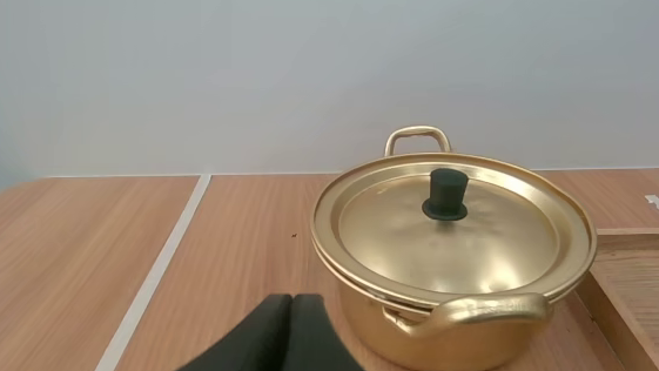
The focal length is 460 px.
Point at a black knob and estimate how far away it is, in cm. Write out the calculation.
Location: (443, 206)
Endpoints: (444, 220), (446, 168)
Size in pixels = √((446 − 444)² + (220 − 168)²) = 52 px
Physical size ≈ 3.1 cm
Depth = focal length × physical size ÷ size in pixels = 460 × 3.1 ÷ 52 = 27.4 cm
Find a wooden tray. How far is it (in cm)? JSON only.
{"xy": [646, 288], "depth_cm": 31.8}
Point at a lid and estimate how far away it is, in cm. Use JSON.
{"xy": [426, 229], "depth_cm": 26.9}
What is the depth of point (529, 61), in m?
0.438
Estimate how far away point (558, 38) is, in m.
0.426
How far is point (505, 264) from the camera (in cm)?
24.7
